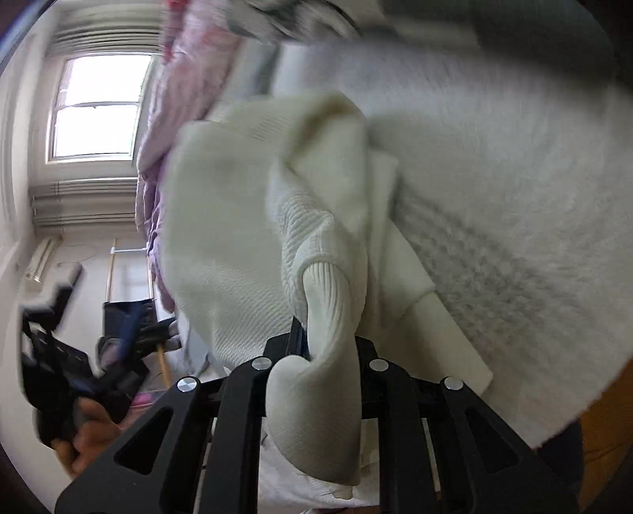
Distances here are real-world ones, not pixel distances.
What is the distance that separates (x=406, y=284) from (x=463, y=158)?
9.6 cm

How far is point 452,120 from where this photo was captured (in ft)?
0.443

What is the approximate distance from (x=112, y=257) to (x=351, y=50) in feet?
9.566

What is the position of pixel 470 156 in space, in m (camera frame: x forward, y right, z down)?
(0.130, 0.104, -0.068)

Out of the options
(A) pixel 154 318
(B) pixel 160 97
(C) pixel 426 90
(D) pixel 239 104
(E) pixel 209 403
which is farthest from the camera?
(A) pixel 154 318

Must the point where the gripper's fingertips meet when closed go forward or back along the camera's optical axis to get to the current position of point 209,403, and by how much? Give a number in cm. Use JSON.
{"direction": "back", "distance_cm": 6.5}

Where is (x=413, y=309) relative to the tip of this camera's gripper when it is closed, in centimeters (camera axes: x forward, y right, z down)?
(0.8, 5.8, -0.5)

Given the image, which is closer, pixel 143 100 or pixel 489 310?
pixel 489 310

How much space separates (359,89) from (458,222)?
16.5 cm

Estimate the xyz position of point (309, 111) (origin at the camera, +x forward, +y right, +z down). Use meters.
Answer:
(0.174, -0.005, -0.120)

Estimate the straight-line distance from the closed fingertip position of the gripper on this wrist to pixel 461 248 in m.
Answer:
0.104

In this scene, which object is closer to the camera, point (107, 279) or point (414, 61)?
point (414, 61)

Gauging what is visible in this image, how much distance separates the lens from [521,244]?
0.106m

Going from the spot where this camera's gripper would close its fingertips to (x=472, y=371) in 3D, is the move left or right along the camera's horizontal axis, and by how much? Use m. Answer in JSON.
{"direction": "right", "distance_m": 0.097}

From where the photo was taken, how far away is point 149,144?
22.57 inches

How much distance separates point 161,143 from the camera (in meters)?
0.568

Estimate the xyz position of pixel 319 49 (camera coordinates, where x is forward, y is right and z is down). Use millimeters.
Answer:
(235, 6, -275)

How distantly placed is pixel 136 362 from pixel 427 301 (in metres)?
1.909

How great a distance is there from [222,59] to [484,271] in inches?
26.43

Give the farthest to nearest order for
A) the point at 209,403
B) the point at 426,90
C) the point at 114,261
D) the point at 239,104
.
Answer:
the point at 114,261, the point at 239,104, the point at 426,90, the point at 209,403

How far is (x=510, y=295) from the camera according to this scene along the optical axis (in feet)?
0.365

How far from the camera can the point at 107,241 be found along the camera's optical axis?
2.342 m

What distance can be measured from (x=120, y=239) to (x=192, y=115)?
2939 millimetres

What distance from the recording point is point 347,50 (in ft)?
0.662

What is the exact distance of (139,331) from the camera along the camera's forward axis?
1363mm

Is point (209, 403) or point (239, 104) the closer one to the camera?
point (209, 403)

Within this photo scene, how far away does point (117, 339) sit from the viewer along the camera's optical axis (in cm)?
122.5
